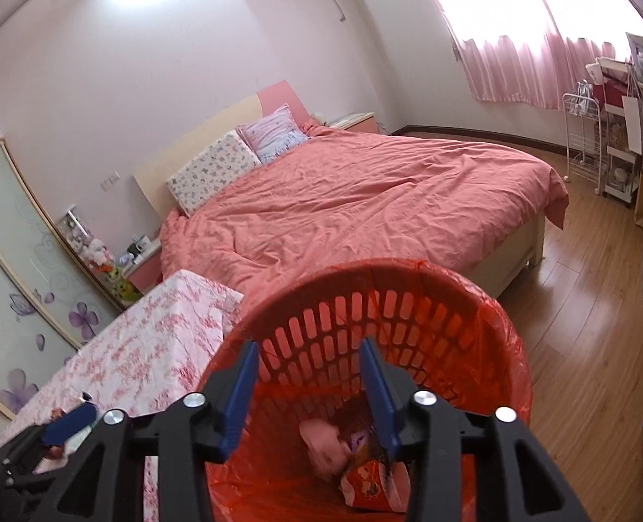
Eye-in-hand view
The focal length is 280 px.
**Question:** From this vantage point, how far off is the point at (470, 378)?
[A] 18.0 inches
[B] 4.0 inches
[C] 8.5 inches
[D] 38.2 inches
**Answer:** C

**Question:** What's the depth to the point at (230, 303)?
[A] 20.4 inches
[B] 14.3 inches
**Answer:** A

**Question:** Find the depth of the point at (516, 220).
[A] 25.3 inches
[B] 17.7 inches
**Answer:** A

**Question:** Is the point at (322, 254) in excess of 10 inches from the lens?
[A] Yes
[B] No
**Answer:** A

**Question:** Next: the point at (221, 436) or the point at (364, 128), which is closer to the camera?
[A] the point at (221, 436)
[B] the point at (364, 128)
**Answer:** A

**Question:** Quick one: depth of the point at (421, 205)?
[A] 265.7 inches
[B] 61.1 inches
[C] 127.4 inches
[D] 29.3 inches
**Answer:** D

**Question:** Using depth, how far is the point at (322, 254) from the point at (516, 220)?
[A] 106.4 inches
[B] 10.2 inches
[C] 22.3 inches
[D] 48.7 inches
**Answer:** C

